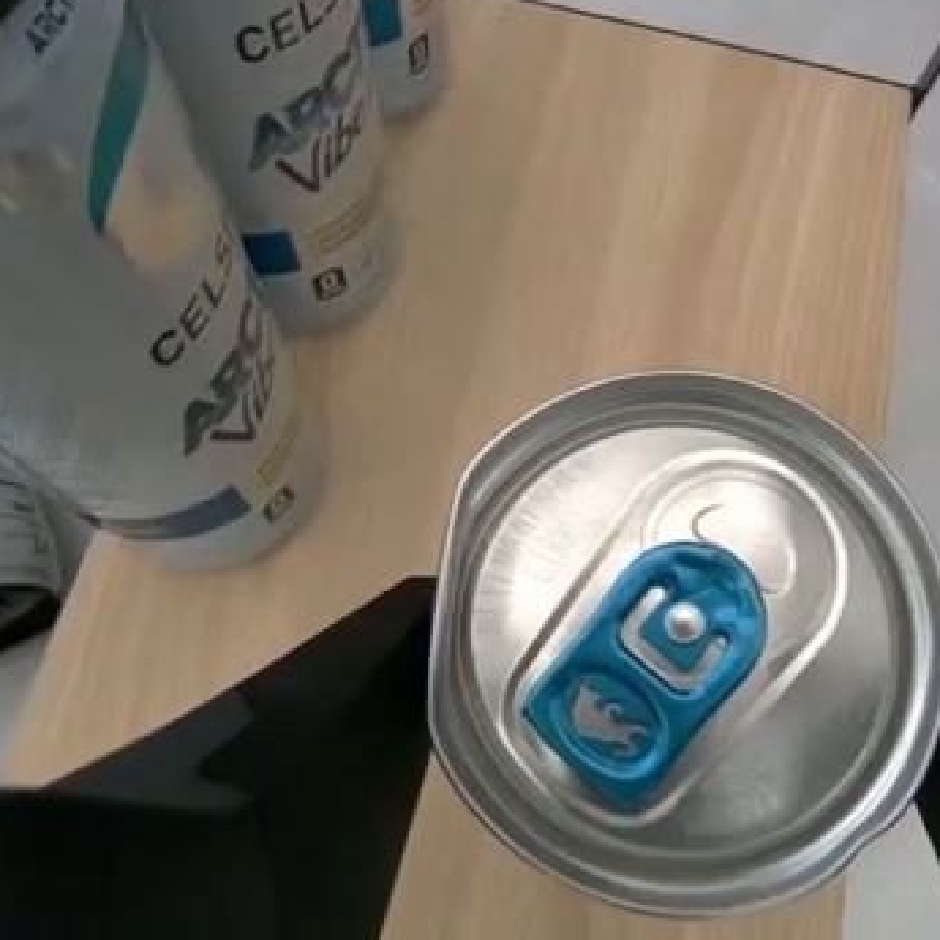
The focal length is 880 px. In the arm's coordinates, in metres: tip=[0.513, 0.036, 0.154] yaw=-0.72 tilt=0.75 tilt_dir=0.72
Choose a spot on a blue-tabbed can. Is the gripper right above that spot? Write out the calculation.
Blue-tabbed can: at (690, 641)
Spot straight below the gripper: (648, 611)
Offset right in the picture ~ -0.001 m
Offset up in the picture ~ -0.008 m
Picture right, in the arm's axes = (cos(yaw), sin(yaw)) = (cos(-0.72), sin(-0.72)) = (0.752, -0.659)
Picture up, in the arm's axes = (-sin(yaw), cos(yaw)) = (0.659, 0.752)
Move = offset right * picture right + offset up * picture up = -0.001 * (0.752, -0.659) + (-0.008) * (0.659, 0.752) = (-0.006, -0.005) m
Target = tip + move = (0.513, 0.036) + (-0.006, -0.005) = (0.507, 0.031) m
Distance to move = sqrt((-0.006)**2 + (-0.005)**2) = 0.008 m
Lined up (within 0.02 m)? 0.008 < 0.02, so yes
